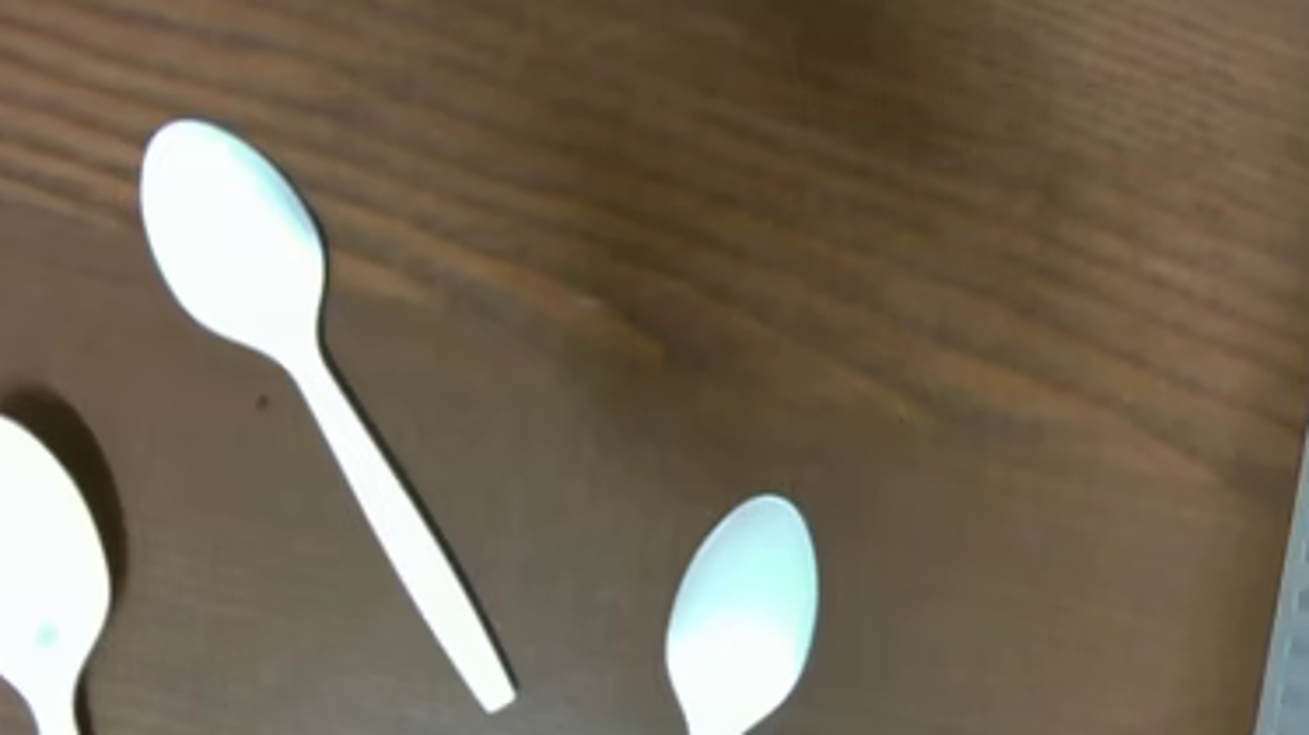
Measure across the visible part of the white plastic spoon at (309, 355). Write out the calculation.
Physical size ≈ 14.6 cm
Edges: (159, 130), (479, 610)
Size in pixels = √((479 - 159)² + (610 - 130)²) = 577 px
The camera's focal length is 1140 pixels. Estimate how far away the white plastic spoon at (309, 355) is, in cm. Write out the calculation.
Distance from the camera = focal length · physical size / size in pixels = 1140 · 14.6 / 577 = 28.8 cm
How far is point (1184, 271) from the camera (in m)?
0.329
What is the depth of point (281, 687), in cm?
28.4
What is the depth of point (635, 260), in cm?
30.4
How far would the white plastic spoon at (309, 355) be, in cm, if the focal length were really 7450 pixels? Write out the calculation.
Distance from the camera = focal length · physical size / size in pixels = 7450 · 14.6 / 577 = 188.5 cm
